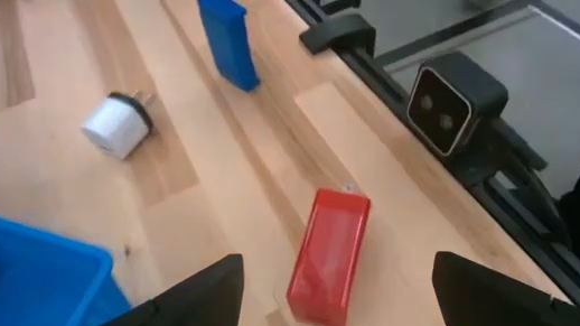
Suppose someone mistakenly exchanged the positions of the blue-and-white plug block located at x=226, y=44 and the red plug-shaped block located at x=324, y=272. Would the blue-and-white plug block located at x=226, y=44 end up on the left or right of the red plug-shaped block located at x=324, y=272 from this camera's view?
right
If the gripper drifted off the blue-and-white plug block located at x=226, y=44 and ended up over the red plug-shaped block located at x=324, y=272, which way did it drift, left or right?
right
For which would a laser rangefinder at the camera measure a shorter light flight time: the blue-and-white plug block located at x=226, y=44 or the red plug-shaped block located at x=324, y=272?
the red plug-shaped block
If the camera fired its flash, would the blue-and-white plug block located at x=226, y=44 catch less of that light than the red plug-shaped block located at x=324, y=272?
yes
